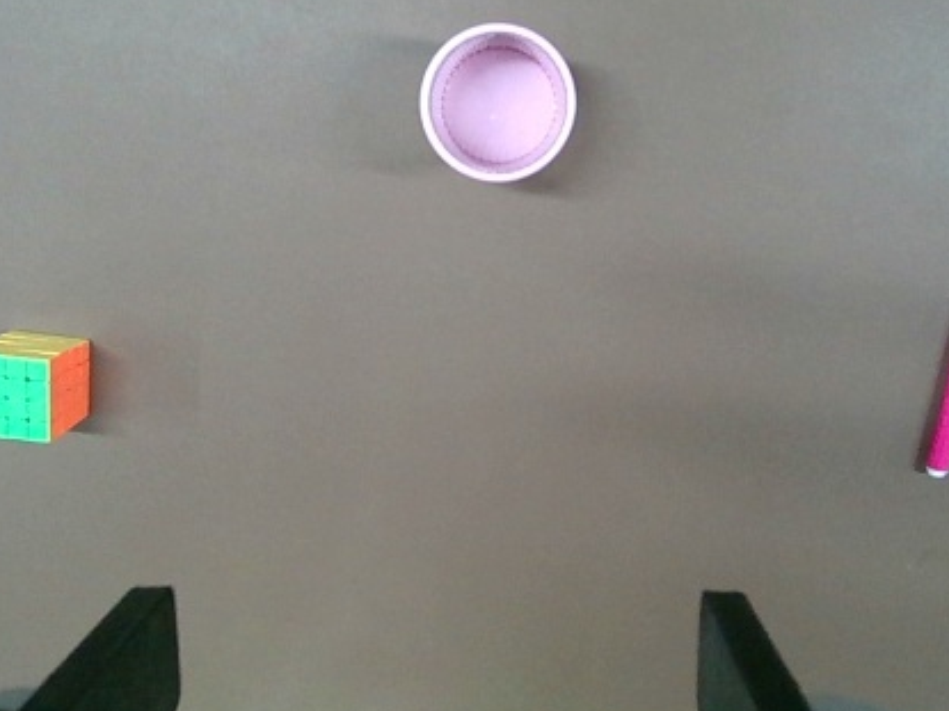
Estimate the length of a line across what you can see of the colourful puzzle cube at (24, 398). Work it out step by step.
Real span ≈ 7.8 cm
Opposite edges: (23, 439), (28, 332)
Span in pixels = √((28 - 23)² + (439 - 332)²) = 107 px
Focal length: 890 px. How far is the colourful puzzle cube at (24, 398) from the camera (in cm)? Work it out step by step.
Depth = focal length × real span / span in pixels = 890 × 7.8 / 107 = 64.9 cm
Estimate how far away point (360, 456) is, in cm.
66.1
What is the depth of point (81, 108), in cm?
60.9
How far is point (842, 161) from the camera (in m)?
0.609
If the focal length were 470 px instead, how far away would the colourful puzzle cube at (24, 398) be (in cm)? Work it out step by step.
Depth = focal length × real span / span in pixels = 470 × 7.8 / 107 = 34.3 cm
